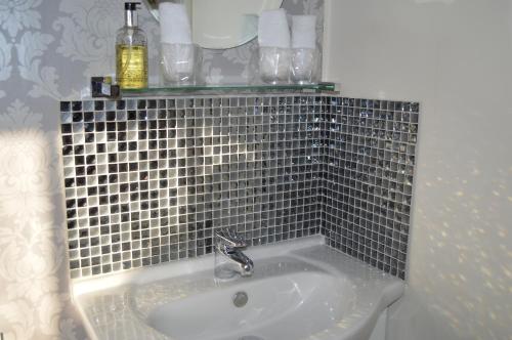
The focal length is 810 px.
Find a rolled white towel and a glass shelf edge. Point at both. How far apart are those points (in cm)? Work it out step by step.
Rolled white towel: pixel (273, 29), depth: about 171.7 cm
Glass shelf edge: pixel (231, 89), depth: about 166.2 cm
Offset in the image plane: about 15.9 cm
Depth offset = 171.7 - 166.2 = 5.5 cm
Straight-line distance = sqrt(offset in the image plane^2 + depth offset^2) = sqrt(15.9^2 + 5.5^2) = 16.8 cm
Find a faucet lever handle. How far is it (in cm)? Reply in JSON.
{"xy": [229, 239], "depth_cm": 172.7}
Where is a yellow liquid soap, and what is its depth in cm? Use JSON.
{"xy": [131, 66], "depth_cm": 155.6}
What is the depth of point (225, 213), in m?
1.801
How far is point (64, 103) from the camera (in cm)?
158.5
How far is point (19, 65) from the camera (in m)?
1.541
